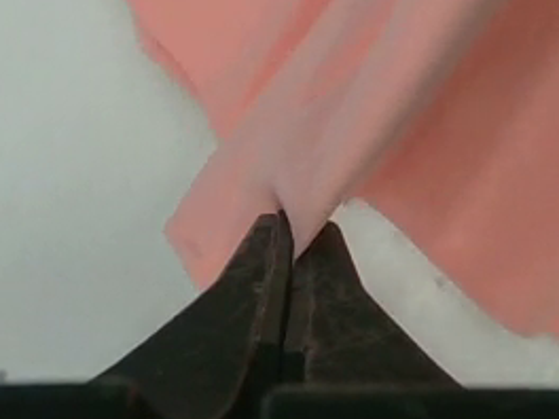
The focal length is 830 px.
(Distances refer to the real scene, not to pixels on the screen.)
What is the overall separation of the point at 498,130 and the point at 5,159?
226mm

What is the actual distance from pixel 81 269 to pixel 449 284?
0.167m

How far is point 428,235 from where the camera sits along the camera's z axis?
1.023ft

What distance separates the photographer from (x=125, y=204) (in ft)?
1.210

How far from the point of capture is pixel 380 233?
1.075 feet

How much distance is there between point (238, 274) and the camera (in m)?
0.113

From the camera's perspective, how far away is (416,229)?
313 mm

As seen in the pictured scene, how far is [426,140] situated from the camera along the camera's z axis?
0.303m

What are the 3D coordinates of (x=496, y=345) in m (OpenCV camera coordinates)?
(0.083, 0.052, 0.317)

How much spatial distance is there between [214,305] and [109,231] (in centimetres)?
28.1

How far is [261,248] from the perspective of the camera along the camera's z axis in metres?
0.123

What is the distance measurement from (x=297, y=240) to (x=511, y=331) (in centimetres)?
20.8

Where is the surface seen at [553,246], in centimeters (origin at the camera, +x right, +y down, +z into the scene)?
(9.9, 1.3, 29.5)

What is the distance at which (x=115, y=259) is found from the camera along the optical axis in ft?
1.230

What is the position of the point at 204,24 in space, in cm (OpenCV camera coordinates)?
(-3.0, -7.5, 33.1)

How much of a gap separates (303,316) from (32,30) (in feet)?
1.026

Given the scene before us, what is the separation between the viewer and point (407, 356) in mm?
85

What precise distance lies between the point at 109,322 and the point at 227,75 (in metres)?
0.130
